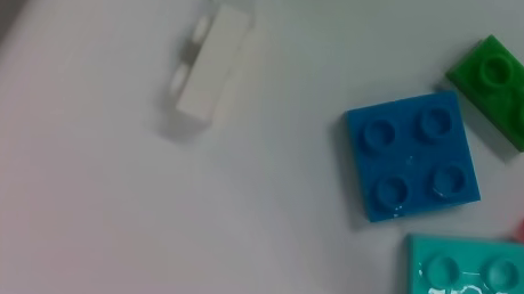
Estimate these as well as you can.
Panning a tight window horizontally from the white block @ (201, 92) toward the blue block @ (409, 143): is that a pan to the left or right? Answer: right
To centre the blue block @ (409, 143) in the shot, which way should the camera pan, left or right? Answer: right
